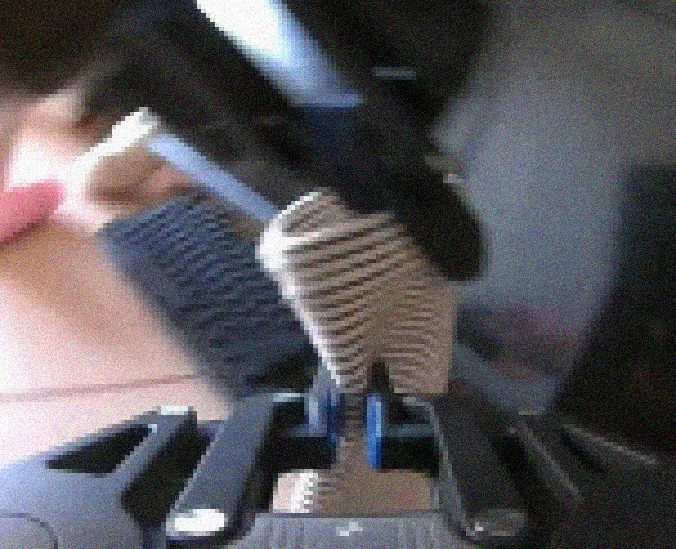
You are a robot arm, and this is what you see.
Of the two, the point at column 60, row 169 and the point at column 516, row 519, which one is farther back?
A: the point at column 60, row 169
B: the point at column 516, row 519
A
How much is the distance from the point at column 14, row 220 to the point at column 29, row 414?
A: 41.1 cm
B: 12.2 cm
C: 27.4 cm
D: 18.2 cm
C
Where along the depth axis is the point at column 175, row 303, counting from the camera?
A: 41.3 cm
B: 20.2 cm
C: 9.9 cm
A
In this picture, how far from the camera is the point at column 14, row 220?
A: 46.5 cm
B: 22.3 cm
A
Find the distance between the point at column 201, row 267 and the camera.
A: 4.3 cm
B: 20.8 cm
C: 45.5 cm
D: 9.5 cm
C
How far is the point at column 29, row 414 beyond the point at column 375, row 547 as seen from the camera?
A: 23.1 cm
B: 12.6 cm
A
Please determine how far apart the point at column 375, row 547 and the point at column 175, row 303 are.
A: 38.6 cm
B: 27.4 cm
A
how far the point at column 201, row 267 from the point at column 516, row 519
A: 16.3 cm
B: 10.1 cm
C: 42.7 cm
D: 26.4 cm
C
